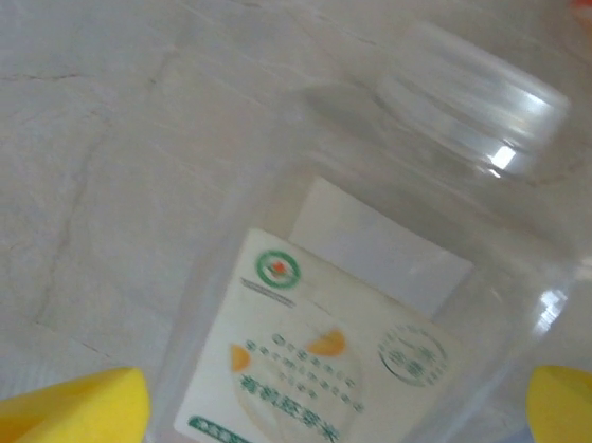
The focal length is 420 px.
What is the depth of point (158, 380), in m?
0.219
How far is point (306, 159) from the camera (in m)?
0.145
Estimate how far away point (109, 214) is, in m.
0.181
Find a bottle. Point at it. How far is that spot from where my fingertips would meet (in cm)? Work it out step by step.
Where the fingertips would meet: pixel (336, 388), depth ~ 9.3 cm
Bottle: pixel (422, 283), depth ~ 14.6 cm
Forward = object depth - fingertip depth = 14.6 - 9.3 = 5.3 cm
Right of the fingertips ~ 3.1 cm
Down from the fingertips ~ -1.7 cm
Distance = sqrt(forward**2 + right**2 + down**2) = sqrt(5.3**2 + 3.1**2 + (-1.7)**2) = 6.4 cm
